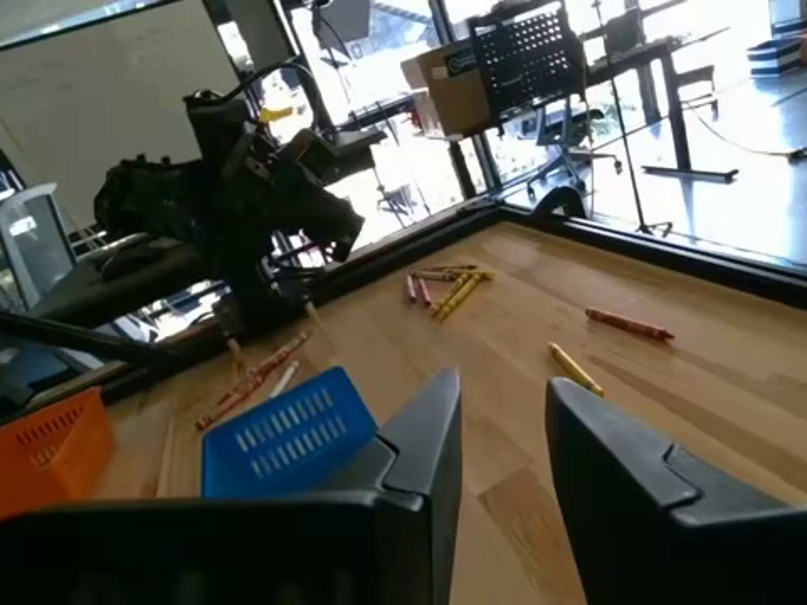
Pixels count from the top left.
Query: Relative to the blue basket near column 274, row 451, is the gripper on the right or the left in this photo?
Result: right
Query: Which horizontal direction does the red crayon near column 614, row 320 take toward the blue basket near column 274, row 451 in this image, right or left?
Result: left
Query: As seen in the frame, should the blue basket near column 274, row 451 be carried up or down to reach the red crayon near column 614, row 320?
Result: up
